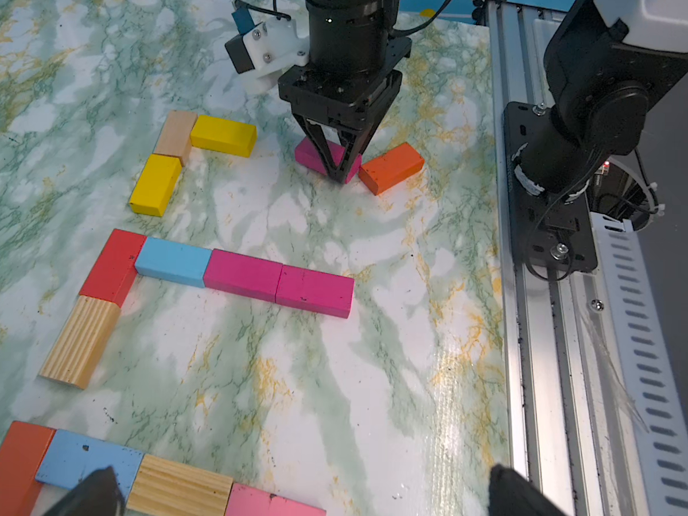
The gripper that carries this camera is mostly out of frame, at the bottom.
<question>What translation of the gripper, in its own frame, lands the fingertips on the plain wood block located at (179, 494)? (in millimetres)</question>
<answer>left 71 mm / down 136 mm / forward 92 mm</answer>
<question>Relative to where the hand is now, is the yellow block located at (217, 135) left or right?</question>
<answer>left</answer>
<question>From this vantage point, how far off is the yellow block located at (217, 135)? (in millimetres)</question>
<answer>388 mm</answer>
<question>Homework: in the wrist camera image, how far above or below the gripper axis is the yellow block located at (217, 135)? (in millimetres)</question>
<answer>up 26 mm</answer>
